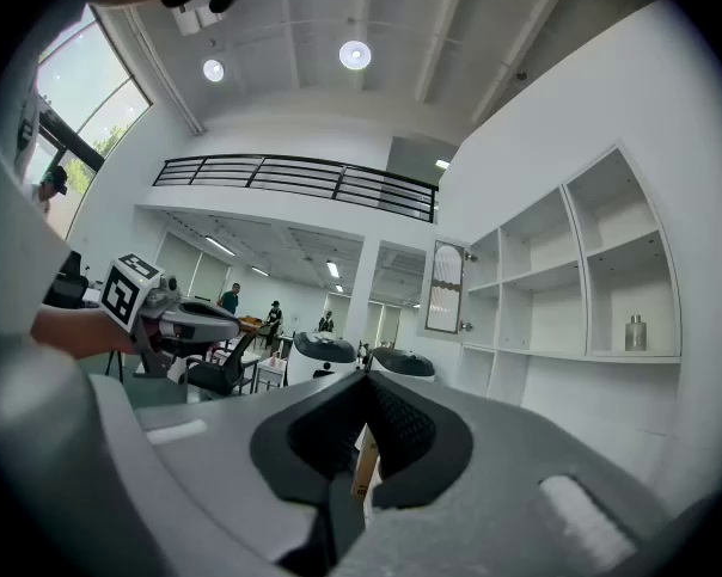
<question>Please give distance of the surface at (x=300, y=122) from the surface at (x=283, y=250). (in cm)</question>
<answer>275.0 cm</answer>
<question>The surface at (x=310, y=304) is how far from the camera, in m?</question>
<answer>5.907 m</answer>
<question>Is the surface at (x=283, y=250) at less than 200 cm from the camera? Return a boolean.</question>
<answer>False</answer>
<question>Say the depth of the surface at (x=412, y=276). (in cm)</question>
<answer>369.7 cm</answer>
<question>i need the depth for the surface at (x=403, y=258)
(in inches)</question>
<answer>115.1 in</answer>
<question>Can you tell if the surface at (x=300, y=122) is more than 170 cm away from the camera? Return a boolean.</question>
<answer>True</answer>
